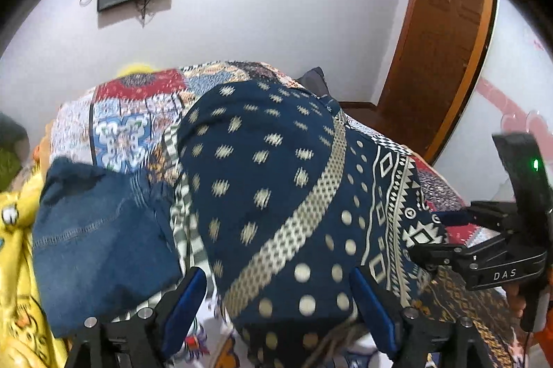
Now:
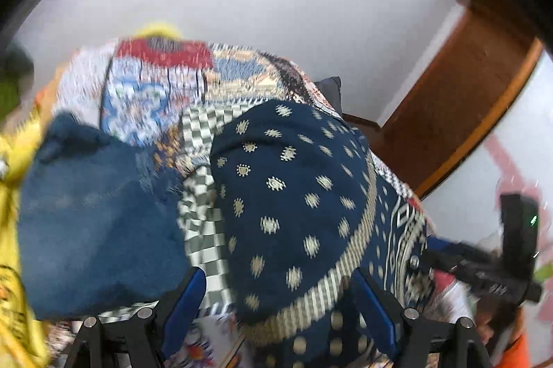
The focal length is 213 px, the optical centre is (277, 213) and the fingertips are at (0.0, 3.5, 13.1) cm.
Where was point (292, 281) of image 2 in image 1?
[247, 236]
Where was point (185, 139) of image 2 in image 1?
[170, 153]
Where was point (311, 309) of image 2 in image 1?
[269, 262]
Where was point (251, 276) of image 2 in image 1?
[211, 242]
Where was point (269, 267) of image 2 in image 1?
[224, 227]
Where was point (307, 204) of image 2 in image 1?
[254, 161]
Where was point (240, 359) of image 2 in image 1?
[234, 344]
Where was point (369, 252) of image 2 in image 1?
[342, 200]
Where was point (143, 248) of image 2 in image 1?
[141, 256]
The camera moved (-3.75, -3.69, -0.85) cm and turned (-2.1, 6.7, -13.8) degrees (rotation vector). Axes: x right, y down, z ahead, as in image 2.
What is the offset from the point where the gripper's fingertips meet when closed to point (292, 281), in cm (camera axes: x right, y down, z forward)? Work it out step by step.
Match in image 1: (247, 236)
Lens distortion: small
Without the rotation = (247, 236) rotated by (2.1, -6.7, 13.8) degrees = (218, 218)
Parallax in x = 218 − 292 = -74 px
Pixels from centre = 218 − 277 = -59 px
Depth = (focal length × move right − pixels from centre × move ahead) / parallax = (213 × (-3.75) − (-59) × (-0.85)) / (-74) = (-798.75 − 50.15) / (-74) = -848.9 / (-74) = 11.5 cm
Right of the camera = (x − centre x) × depth / focal length = (292 − 277) × 11.5 / 213 = 0.8 cm
Down from the camera = (y − centre y) × depth / focal length = (281 − 213) × 11.5 / 213 = 3.7 cm
Offset = (right, down, depth) − fingertips = (0.8, 3.7, 11.5) − (0.0, 3.5, 13.1) = (0.8, 0.2, -1.6) cm
Would the fingertips close on that exact spot? yes
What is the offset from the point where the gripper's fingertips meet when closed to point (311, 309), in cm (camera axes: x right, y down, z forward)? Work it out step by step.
Match in image 1: (269, 262)
Lens distortion: small
Without the rotation = (269, 262) rotated by (2.1, -6.7, 13.8) degrees = (234, 248)
Parallax in x = 234 − 311 = -77 px
Pixels from centre = 234 − 277 = -43 px
Depth = (focal length × move right − pixels from centre × move ahead) / parallax = (213 × (-3.75) − (-43) × (-0.85)) / (-77) = (-798.75 − 36.55) / (-77) = -835.3 / (-77) = 10.8 cm
Right of the camera ≈ 1.9 cm
Down from the camera ≈ 5.3 cm
Offset = (right, down, depth) − fingertips = (1.9, 5.3, 10.8) − (0.0, 3.5, 13.1) = (1.9, 1.8, -2.3) cm
Would the fingertips close on that exact spot? maybe
